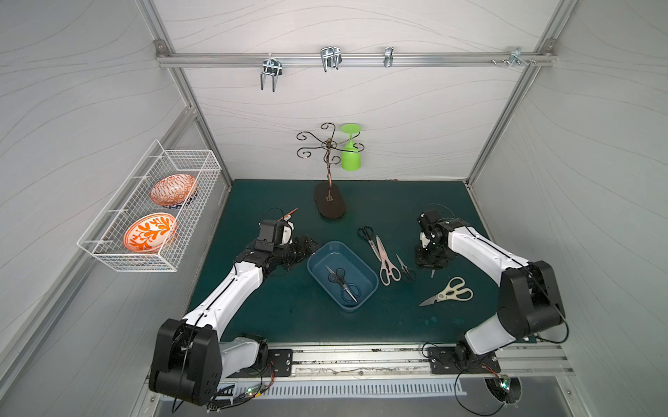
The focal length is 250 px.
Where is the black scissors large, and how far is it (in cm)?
(345, 288), 88.3 cm
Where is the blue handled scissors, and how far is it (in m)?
(350, 293), 0.871 m
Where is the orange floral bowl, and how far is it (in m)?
(149, 232), 0.645 m
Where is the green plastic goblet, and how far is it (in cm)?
(350, 156), 100.7 cm
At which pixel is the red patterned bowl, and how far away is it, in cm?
(172, 191), 73.9 cm
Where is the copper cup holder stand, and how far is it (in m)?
(329, 198), 1.147 m
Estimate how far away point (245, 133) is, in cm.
104.7
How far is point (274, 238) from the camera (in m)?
0.676
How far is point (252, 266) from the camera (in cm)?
57.7
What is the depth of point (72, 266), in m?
0.522
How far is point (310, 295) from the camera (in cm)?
88.4
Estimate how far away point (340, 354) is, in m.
0.777
